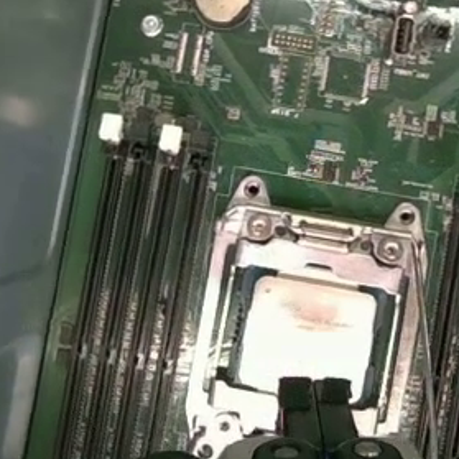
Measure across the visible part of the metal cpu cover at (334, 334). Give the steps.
Physical size ≈ 7.5 cm
Endpoints: (203, 313), (415, 348)
Apparent size = √((415 - 203)² + (348 - 313)²) = 215 px
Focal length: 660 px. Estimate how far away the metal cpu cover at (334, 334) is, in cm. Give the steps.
Distance from the camera = focal length × physical size / apparent size = 660 × 7.5 / 215 = 23.0 cm
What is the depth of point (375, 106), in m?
0.235
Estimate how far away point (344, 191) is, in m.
0.234
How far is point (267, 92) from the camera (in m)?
0.235
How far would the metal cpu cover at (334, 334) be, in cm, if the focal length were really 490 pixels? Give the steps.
Distance from the camera = focal length × physical size / apparent size = 490 × 7.5 / 215 = 17.1 cm
